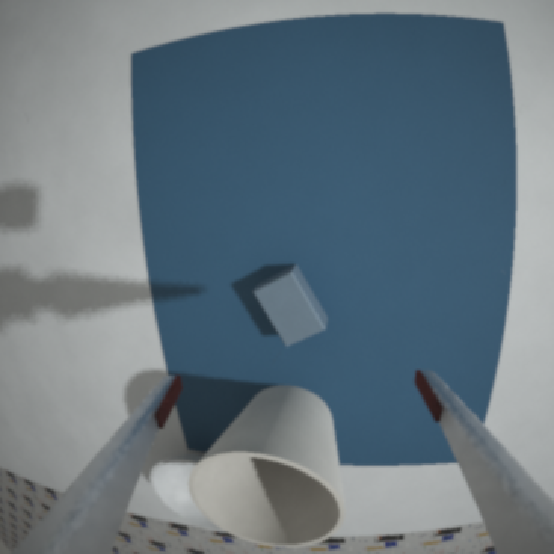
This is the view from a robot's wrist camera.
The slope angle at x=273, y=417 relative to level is 81°.
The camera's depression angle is 70°.
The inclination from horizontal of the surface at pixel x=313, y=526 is 80°.
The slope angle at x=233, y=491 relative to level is 80°.
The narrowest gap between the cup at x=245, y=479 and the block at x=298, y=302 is 0.04 meters.
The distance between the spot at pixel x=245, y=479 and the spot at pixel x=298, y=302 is 0.13 meters.
